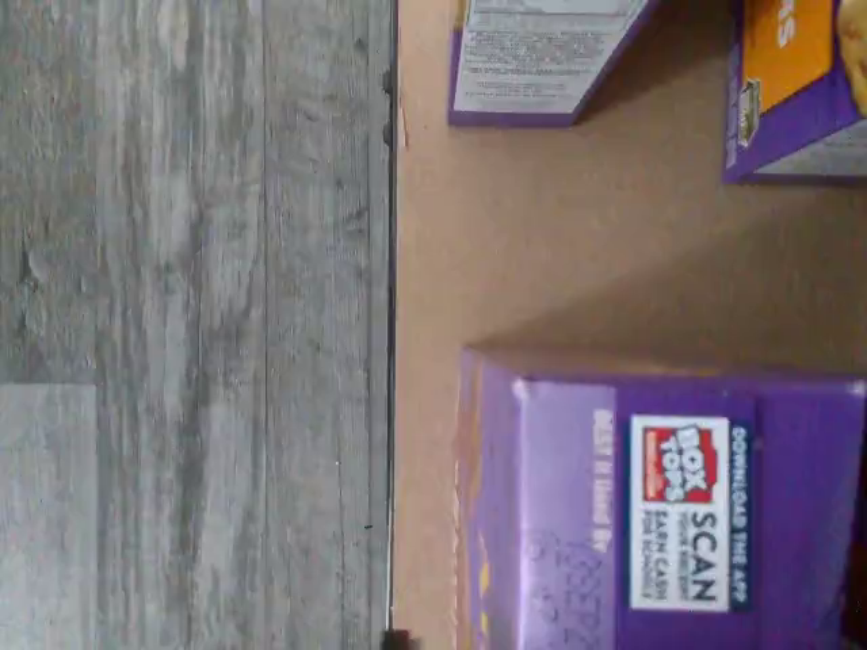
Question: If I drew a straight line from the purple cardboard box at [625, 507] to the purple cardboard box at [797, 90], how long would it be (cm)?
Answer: 18.9 cm

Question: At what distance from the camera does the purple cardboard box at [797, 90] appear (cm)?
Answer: 24.6 cm

